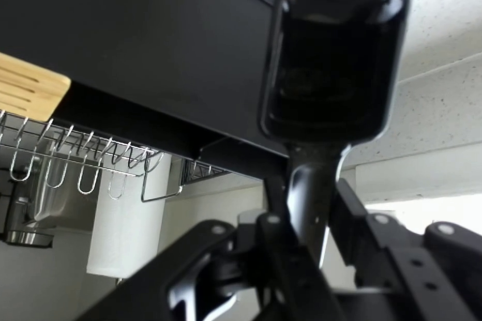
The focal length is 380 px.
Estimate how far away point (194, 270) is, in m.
0.100
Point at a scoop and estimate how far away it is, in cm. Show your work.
Location: (332, 75)
Edge pixels: (261, 102), (387, 122)
Size in pixels = √((387 − 261)² + (122 − 102)²) = 128 px
True size ≈ 4.5 cm
Depth = focal length × true size ÷ size in pixels = 380 × 4.5 ÷ 128 = 13.4 cm
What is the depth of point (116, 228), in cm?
67.2
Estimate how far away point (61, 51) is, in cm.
16.9
